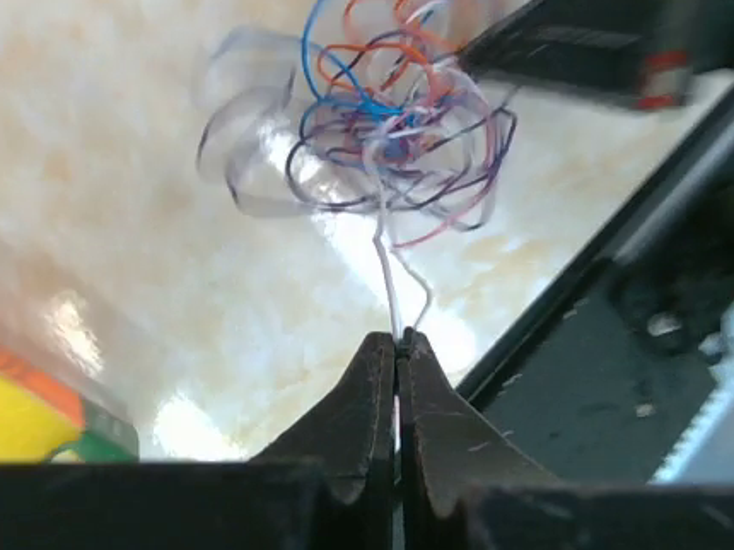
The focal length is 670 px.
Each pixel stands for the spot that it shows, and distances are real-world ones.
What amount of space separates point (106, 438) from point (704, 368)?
1.142 feet

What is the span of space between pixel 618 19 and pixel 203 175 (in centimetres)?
19.3

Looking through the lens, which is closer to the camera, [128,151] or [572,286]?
[128,151]

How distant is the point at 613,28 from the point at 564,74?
26mm

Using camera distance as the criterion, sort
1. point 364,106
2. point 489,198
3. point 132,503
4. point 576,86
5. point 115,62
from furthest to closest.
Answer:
point 489,198, point 364,106, point 115,62, point 576,86, point 132,503

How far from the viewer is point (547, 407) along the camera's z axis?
1.229 feet

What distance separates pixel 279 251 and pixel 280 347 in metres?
0.046

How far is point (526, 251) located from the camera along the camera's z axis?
37.4 centimetres

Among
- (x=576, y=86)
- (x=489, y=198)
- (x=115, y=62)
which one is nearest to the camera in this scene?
(x=576, y=86)

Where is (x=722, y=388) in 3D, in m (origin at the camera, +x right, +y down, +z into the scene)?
(0.228, 0.073, 0.417)

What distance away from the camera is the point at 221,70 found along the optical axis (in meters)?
0.317

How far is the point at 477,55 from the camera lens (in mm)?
291

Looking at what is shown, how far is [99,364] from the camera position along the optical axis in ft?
0.979

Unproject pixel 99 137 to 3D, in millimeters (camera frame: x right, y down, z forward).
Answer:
(-119, -61, 299)

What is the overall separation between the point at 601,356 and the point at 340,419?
32.4 centimetres

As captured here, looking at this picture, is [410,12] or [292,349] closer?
[292,349]

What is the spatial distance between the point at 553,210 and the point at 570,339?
0.244 ft

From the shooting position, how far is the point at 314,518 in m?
0.038

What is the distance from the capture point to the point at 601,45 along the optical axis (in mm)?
263

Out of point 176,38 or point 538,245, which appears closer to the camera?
point 176,38

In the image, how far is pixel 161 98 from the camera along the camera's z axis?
1.011 feet

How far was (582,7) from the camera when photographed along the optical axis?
0.265 metres

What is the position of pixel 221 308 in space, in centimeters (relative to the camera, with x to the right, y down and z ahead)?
(-6.8, 1.5, 31.6)
